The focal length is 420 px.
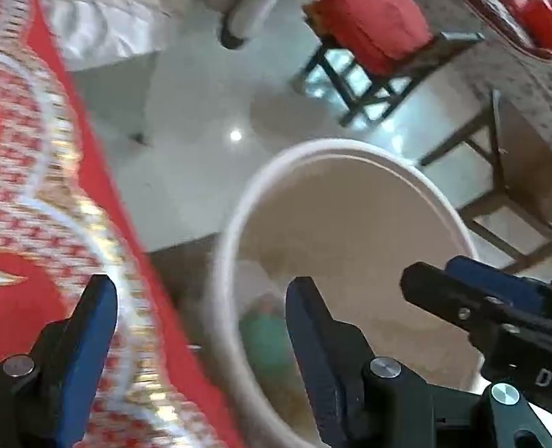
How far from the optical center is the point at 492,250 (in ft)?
4.872

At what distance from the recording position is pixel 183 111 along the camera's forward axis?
45.65 inches

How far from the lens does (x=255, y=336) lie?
0.494 metres

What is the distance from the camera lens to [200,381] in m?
0.198

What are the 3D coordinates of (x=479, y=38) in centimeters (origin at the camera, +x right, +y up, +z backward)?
(64.3, 53.5, -109.2)

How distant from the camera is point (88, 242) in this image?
18.2 cm

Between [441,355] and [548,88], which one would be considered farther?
[548,88]

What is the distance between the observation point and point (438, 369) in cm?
38.3

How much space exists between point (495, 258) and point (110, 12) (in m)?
1.513

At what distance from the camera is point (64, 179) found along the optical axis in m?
0.188

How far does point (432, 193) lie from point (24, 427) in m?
0.378

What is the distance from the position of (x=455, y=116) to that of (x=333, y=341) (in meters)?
1.992

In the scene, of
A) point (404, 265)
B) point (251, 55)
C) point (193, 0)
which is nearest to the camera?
point (404, 265)

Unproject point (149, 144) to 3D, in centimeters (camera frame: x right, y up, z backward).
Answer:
(-33.4, 21.1, -107.2)

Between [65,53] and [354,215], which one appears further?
[65,53]

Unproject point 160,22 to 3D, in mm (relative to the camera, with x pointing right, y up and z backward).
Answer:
(-200, 364, -680)

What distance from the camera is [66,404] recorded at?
0.228 ft

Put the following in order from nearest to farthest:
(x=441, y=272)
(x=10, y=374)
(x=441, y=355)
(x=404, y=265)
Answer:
1. (x=10, y=374)
2. (x=441, y=272)
3. (x=441, y=355)
4. (x=404, y=265)

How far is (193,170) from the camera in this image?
3.636 feet

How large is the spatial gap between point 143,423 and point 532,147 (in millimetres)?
1427

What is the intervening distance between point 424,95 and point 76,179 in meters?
1.829

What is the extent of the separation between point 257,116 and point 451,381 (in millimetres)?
1054

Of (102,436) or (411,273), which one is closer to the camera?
(102,436)
